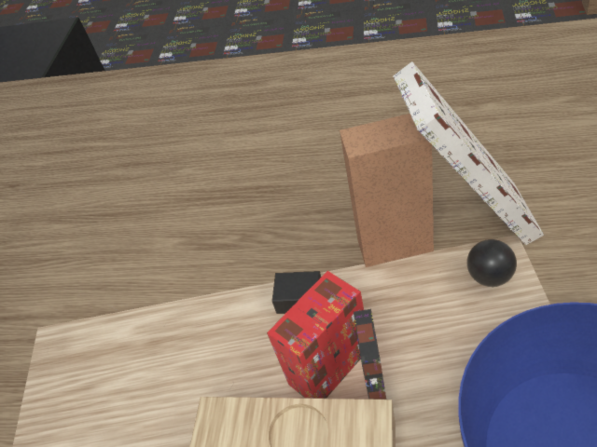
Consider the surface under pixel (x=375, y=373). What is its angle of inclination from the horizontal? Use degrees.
90
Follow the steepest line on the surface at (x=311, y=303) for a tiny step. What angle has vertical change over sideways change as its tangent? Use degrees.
0
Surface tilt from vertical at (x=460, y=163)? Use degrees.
0
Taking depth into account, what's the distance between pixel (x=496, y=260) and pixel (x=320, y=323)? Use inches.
7.9
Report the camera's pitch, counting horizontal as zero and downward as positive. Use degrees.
48
